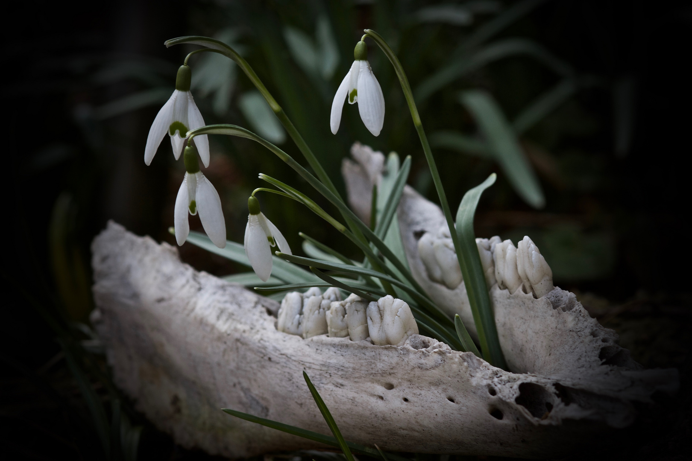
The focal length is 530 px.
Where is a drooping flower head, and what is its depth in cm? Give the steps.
Pixel: (198, 202)
Endpoints: (186, 147), (214, 244)
Apparent size = √((214 - 186)² + (244 - 147)²) = 101 px
True size ≈ 2.8 cm
Distance from the camera = focal length × true size / apparent size = 530 × 2.8 / 101 = 14.7 cm
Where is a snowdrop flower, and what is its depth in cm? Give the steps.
Pixel: (178, 121)
Endpoints: (175, 158), (188, 65)
Apparent size = √((188 - 175)² + (158 - 65)²) = 94 px
True size ≈ 2.7 cm
Distance from the camera = focal length × true size / apparent size = 530 × 2.7 / 94 = 15.2 cm
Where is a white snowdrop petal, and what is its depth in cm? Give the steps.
Pixel: (210, 211)
Endpoints: (200, 173), (221, 247)
Apparent size = √((221 - 200)² + (247 - 173)²) = 77 px
True size ≈ 2.2 cm
Distance from the camera = focal length × true size / apparent size = 530 × 2.2 / 77 = 15.1 cm
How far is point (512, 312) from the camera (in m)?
0.184
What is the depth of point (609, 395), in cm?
13.8
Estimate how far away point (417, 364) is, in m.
0.163
